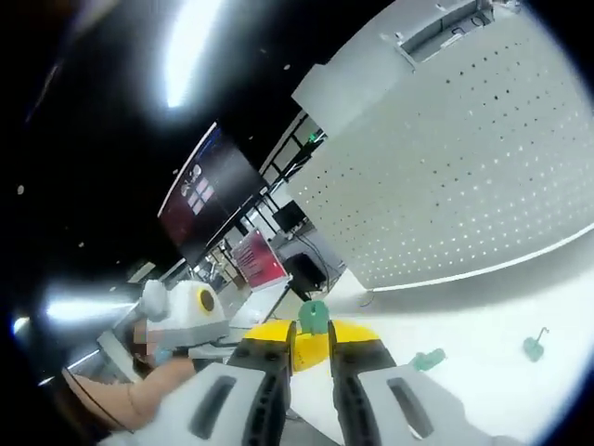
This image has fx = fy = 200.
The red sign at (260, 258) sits 32.2 inches from the camera.
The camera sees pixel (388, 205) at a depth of 13.4 inches.
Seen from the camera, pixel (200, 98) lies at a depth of 65.7 inches.
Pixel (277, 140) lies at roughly 159.8 inches from the camera.
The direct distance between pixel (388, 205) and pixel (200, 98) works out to 96.7 inches.
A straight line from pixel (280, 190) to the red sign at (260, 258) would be 181.5 inches long.
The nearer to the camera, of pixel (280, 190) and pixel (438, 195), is pixel (438, 195).
